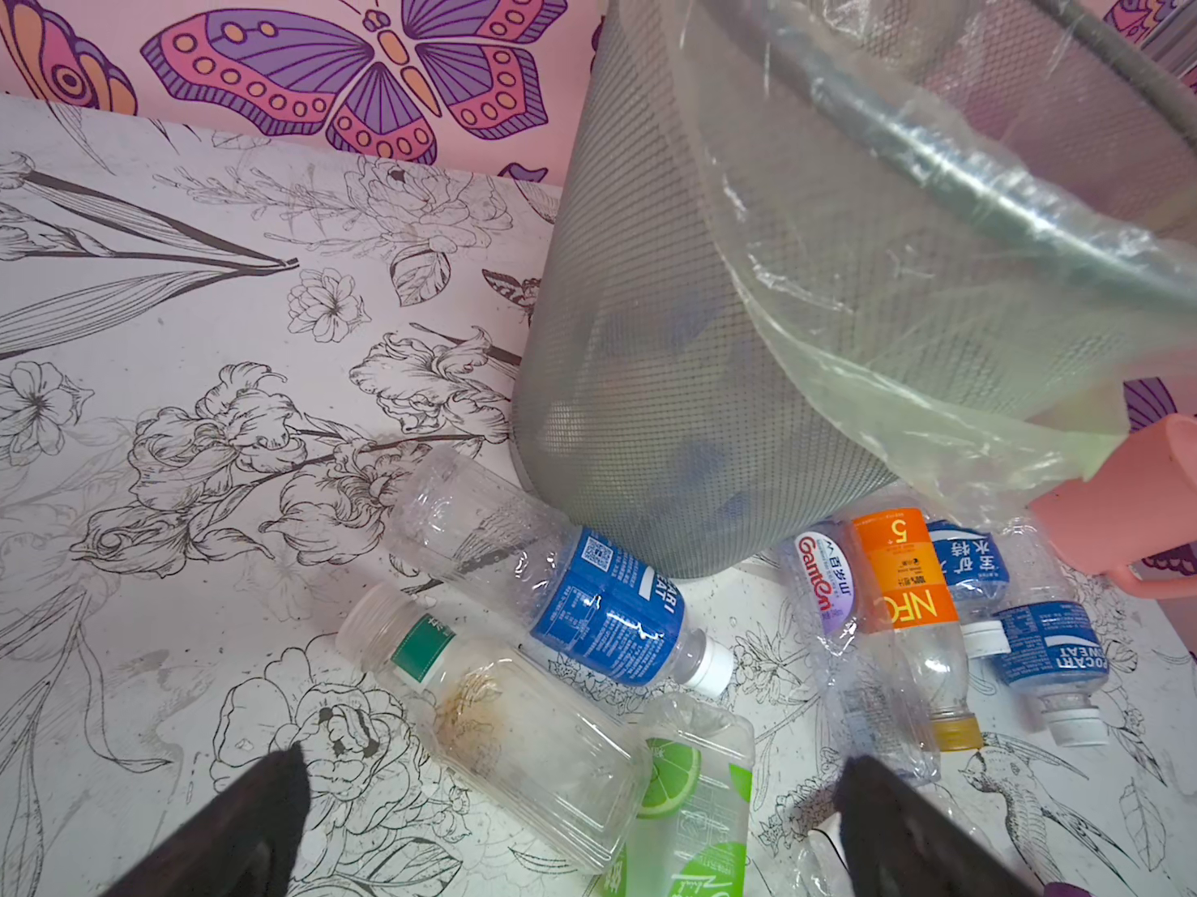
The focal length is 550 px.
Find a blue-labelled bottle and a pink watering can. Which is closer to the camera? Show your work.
Blue-labelled bottle: pixel (472, 528), depth ≈ 35.1 cm
Pink watering can: pixel (1175, 491), depth ≈ 44.0 cm
Comparison: 35.1 < 44.0
Closer: blue-labelled bottle
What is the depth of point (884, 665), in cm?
37.4
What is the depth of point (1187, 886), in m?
0.39
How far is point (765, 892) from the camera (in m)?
0.31
